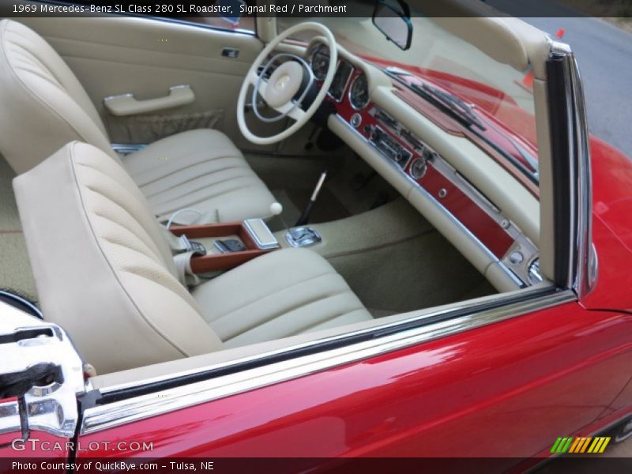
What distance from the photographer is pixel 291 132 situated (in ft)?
7.47

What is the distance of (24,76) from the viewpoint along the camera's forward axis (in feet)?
4.82

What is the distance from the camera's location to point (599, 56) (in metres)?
2.04

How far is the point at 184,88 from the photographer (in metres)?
2.59

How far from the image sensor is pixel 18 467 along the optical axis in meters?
0.68

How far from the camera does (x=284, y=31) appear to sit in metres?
2.44

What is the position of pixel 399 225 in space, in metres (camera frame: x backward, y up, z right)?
(-2.33, 0.05, 0.36)

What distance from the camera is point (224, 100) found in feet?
8.93

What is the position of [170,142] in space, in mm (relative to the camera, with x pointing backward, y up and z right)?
(-2449, 424, -655)

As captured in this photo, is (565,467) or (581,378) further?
(565,467)

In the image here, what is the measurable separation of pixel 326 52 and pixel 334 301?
125 cm

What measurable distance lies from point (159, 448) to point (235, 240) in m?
1.32

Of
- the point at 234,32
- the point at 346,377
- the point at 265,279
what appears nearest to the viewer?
the point at 346,377

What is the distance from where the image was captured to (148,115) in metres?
2.53

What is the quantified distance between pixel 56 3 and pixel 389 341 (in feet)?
6.55

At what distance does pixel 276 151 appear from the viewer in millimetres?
2840

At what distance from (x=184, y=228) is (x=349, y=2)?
4.34ft

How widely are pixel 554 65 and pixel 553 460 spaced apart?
1403 millimetres

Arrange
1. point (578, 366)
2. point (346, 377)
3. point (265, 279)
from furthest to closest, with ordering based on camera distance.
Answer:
point (265, 279) > point (578, 366) > point (346, 377)

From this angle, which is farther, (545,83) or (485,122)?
(485,122)

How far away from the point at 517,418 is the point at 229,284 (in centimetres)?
93

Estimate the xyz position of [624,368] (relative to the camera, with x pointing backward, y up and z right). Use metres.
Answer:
(-1.50, -0.36, 0.85)

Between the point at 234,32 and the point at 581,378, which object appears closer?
the point at 581,378
